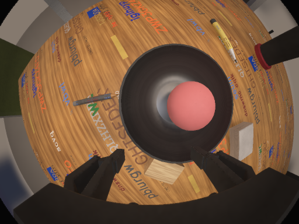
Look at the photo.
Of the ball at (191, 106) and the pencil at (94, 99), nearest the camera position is the ball.
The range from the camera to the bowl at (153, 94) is 170 millimeters.
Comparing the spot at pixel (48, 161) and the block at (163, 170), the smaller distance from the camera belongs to the block at (163, 170).
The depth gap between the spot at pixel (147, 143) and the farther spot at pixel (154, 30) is 27 millimeters.
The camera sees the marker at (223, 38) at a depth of 161 millimeters.
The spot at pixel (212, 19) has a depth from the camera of 157 millimeters.
